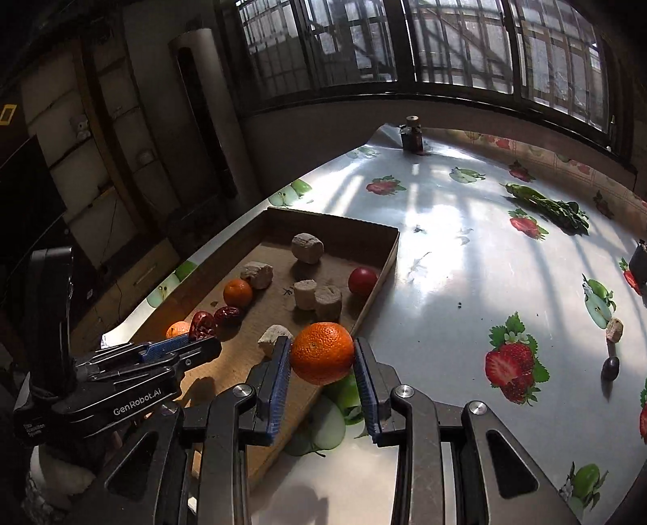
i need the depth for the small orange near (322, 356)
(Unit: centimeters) Roughly 10.3 centimeters from the viewpoint.
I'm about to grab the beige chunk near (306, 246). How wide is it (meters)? Roughly 0.038 meters.
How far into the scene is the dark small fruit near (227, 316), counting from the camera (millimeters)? 237 millimeters.
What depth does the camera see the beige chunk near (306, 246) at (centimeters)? Approximately 27.3 centimeters.
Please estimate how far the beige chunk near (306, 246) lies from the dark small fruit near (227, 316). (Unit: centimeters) Approximately 11.3 centimeters.
